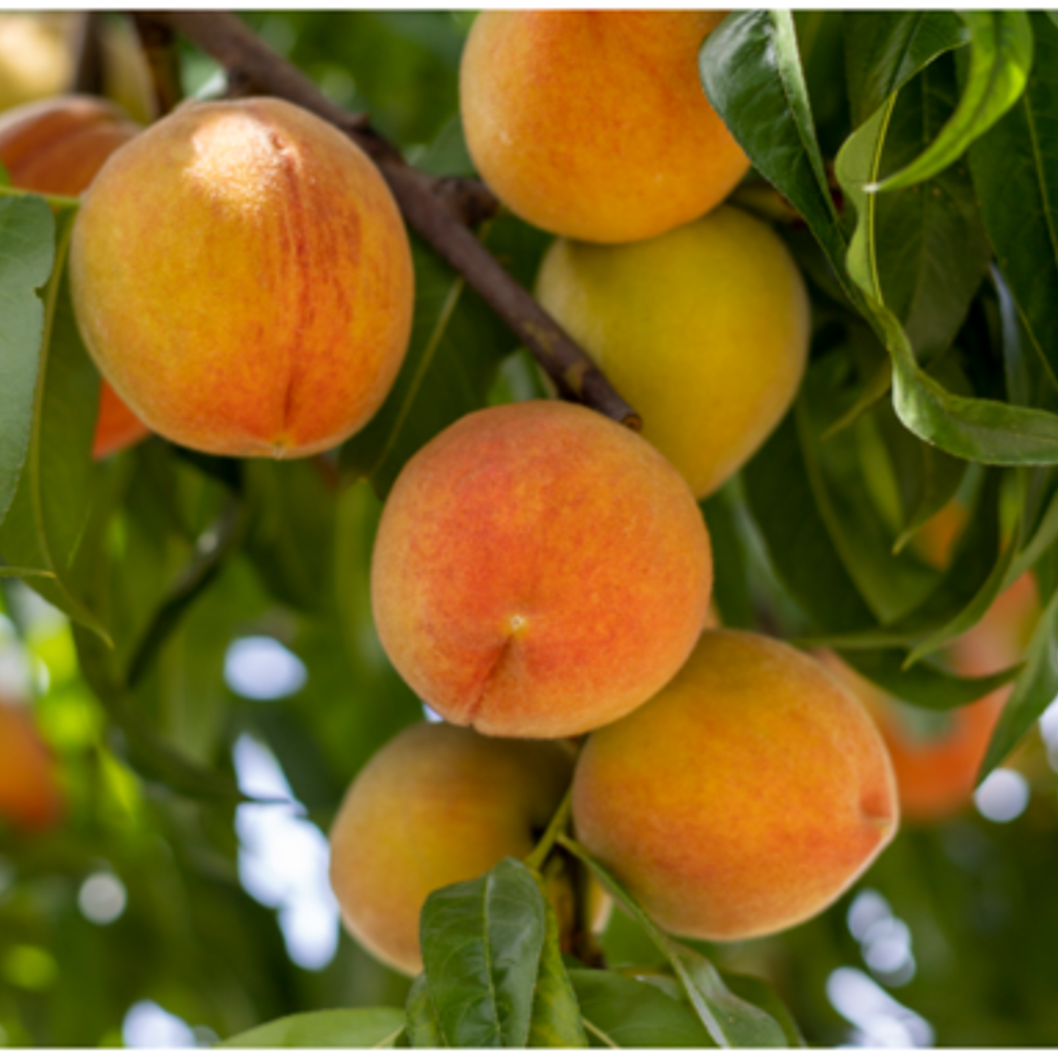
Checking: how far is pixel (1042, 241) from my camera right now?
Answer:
Looks like 42.8 centimetres.
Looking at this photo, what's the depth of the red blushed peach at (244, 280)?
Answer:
Roughly 41.7 centimetres from the viewpoint.
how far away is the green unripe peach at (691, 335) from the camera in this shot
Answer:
The green unripe peach at (691, 335) sits about 45.5 centimetres away.
